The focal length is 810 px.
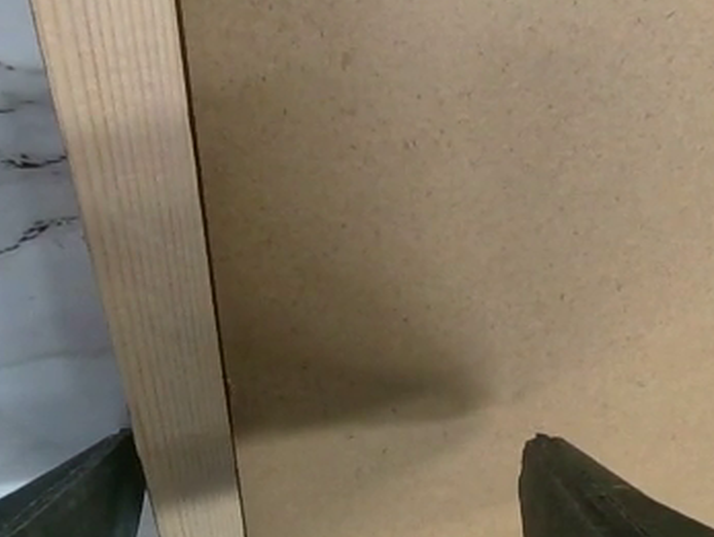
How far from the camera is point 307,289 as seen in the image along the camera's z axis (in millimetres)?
134

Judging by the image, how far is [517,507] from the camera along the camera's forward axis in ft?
0.607

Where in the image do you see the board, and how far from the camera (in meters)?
(593,161), 0.138 meters

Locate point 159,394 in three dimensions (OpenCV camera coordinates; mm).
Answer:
(-30, 19, 120)

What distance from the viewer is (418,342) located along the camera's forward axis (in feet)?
0.485

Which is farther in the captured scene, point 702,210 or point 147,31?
point 702,210

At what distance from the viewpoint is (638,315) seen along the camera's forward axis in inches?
6.38

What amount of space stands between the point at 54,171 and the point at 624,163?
0.302ft

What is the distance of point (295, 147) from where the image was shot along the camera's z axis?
121 mm

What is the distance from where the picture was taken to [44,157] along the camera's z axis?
11.5 centimetres

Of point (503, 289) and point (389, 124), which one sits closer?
point (389, 124)

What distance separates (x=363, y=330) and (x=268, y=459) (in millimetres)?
33

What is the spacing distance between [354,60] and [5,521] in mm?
77

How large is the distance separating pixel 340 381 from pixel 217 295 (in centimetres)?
3.1

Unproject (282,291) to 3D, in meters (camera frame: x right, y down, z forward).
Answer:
(-0.012, 0.004, 0.133)

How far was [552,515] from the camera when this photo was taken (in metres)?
0.122

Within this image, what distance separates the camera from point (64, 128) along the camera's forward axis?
0.096 metres
